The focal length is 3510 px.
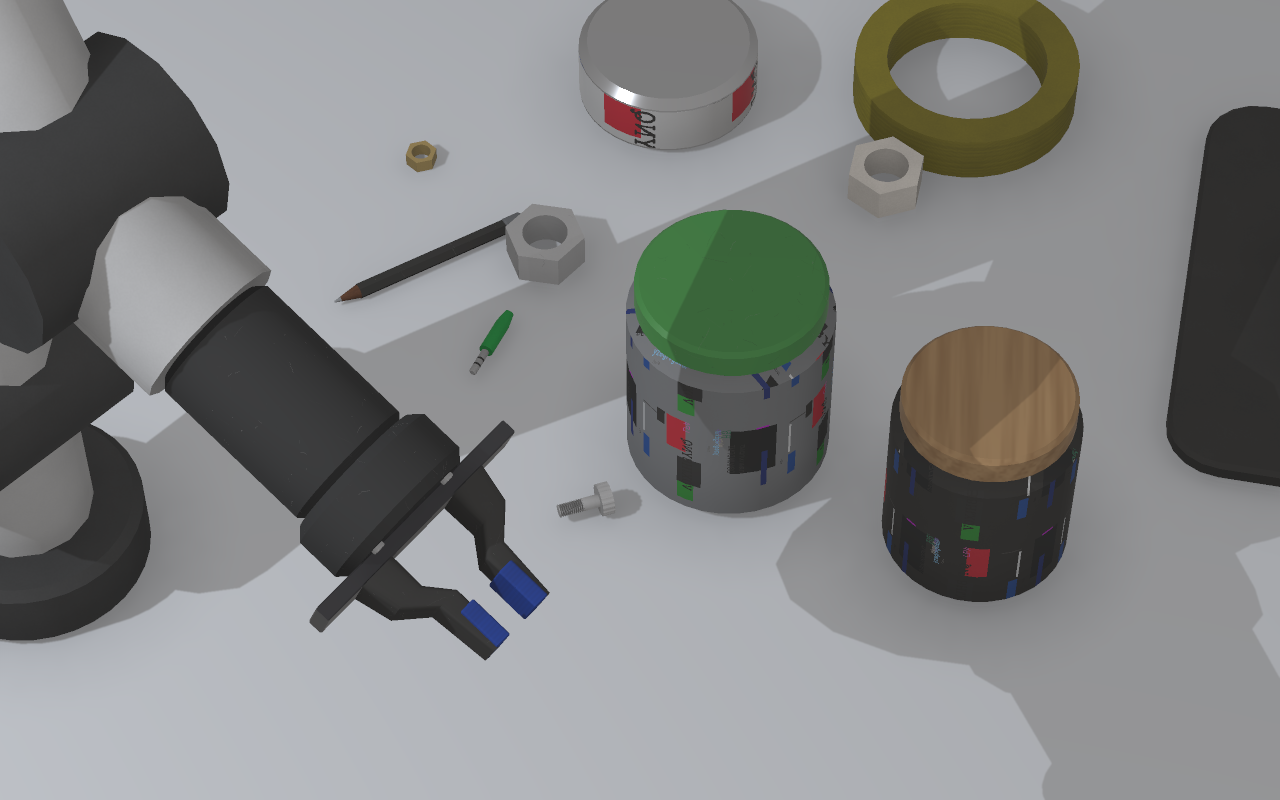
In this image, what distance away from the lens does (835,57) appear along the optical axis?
1698 millimetres

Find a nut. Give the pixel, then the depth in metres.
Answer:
(889,162), 1.645 metres

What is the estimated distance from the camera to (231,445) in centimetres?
118.4

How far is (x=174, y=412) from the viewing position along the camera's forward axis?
1564 millimetres

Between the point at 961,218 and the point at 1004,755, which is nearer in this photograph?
the point at 1004,755

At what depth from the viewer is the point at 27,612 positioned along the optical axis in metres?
1.47

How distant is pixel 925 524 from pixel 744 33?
30.6 cm

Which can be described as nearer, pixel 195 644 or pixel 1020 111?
pixel 195 644

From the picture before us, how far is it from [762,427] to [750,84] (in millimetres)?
241

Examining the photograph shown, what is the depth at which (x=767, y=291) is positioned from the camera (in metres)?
1.46

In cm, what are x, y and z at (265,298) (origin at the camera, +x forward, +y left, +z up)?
(118.6, 12.6, 3.4)

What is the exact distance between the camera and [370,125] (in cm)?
167.1

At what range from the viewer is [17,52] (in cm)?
116.4

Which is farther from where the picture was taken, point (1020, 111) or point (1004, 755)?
point (1020, 111)

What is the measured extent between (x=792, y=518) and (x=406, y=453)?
1.265ft

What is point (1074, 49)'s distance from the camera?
1668 millimetres

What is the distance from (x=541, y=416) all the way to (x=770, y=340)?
15.4cm

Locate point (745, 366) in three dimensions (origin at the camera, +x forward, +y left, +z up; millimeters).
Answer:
(1447, -43, 14)
